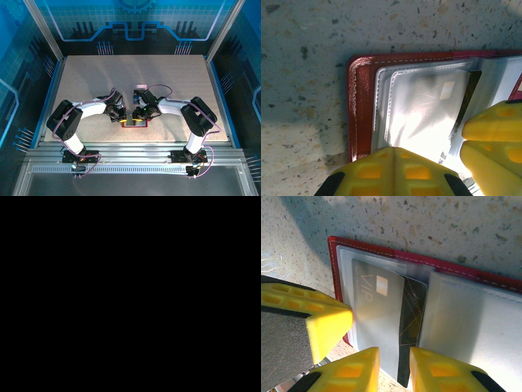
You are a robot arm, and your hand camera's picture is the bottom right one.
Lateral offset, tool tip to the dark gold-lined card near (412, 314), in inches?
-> Right 0.4 in.
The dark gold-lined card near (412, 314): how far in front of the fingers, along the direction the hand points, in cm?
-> 0.7 cm.
